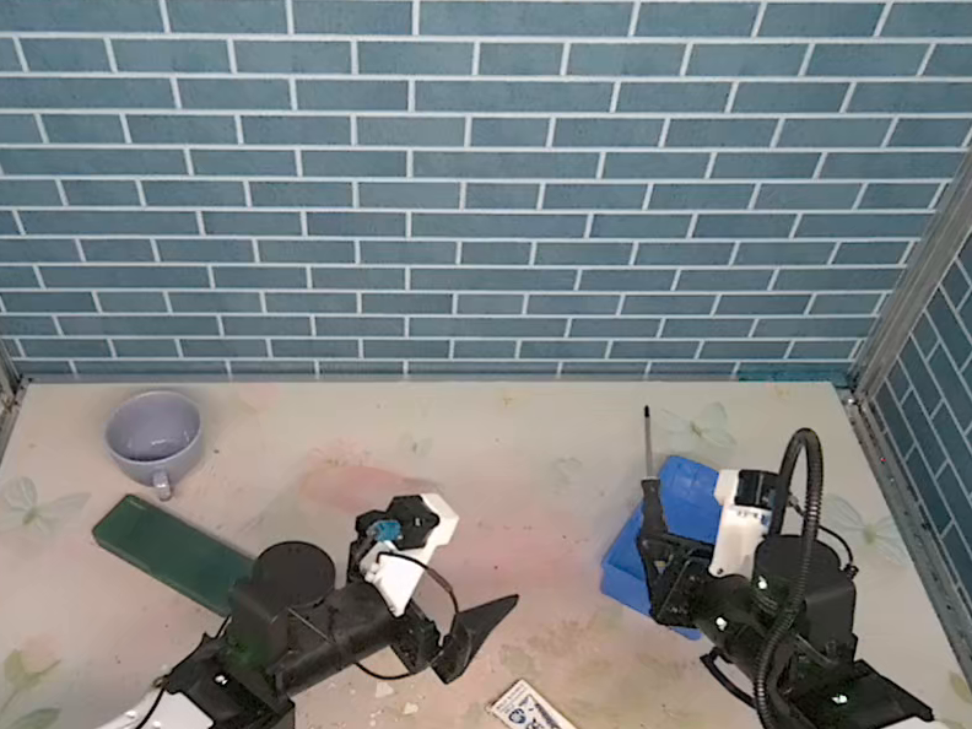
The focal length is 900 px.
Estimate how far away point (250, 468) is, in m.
1.142
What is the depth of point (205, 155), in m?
1.005
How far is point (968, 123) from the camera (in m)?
0.986
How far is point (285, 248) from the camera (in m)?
1.103
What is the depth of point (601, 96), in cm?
95.2
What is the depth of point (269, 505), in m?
1.105
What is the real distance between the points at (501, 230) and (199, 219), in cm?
35.9
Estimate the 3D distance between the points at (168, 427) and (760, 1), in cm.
79.3
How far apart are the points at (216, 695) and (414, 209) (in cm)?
65.2
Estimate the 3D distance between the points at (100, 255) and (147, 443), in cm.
23.8
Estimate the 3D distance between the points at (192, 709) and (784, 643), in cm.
40.6
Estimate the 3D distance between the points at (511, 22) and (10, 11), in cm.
49.2
